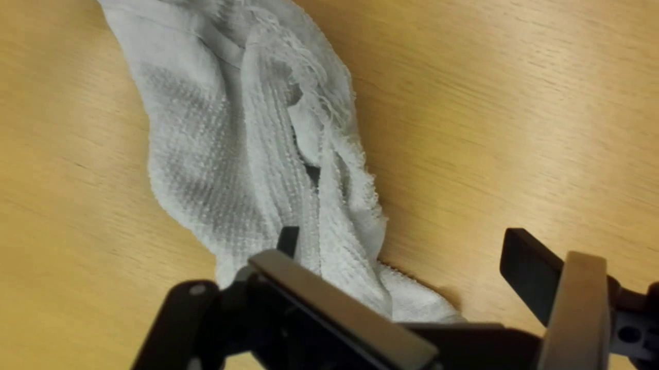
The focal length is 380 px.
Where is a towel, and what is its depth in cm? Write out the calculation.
Location: (201, 153)
Edge pixels: (165, 210), (357, 123)
Span in pixels = sqrt((357 - 165)**2 + (210 - 123)**2) = 211 px
Physical span ~ 12.7 cm
Distance from the camera = focal length * physical span / span in pixels = 380 * 12.7 / 211 = 22.9 cm
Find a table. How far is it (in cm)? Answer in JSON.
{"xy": [504, 124], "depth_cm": 24.5}
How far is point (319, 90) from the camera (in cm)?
21.3
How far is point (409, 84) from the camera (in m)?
0.250
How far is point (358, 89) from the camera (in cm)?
25.5
